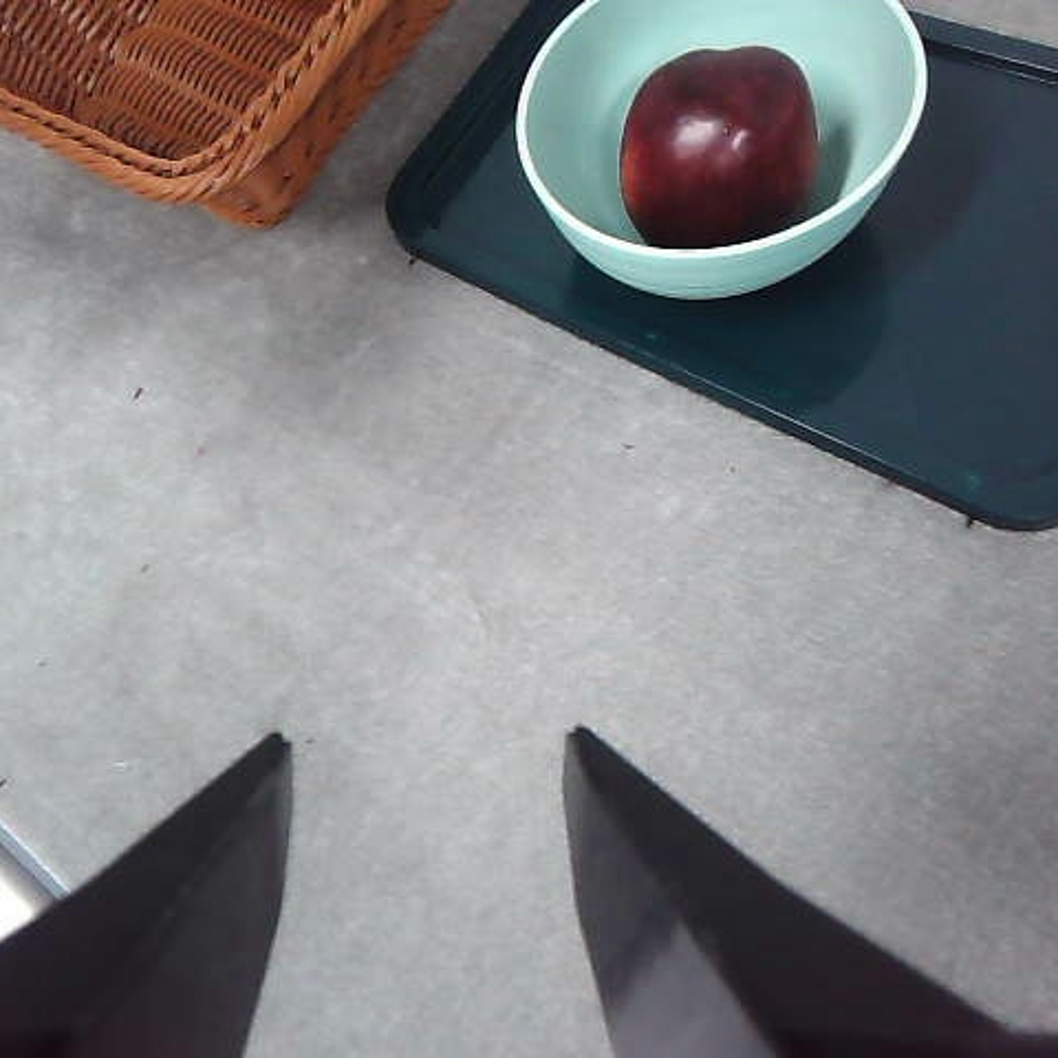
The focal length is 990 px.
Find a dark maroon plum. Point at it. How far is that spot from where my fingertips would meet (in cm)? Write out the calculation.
Where the fingertips would meet: at (431, 764), depth ≈ 12.3 cm
Dark maroon plum: at (715, 144), depth ≈ 29.6 cm
Ahead = object depth − fingertip depth = 29.6 − 12.3 = 17.3 cm
Right of the fingertips ≈ 8.6 cm
Down from the fingertips ≈ -14.3 cm
Distance = √(ahead² + right² + down²) = √(17.3² + 8.6² + (-14.3)²) = 24.0 cm
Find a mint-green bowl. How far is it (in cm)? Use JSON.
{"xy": [583, 100], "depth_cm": 34.1}
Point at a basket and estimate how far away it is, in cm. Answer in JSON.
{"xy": [175, 91], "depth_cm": 44.7}
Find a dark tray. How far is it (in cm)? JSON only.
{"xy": [935, 355], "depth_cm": 31.1}
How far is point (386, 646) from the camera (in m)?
0.33
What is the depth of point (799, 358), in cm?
32.4
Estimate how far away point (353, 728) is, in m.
0.32
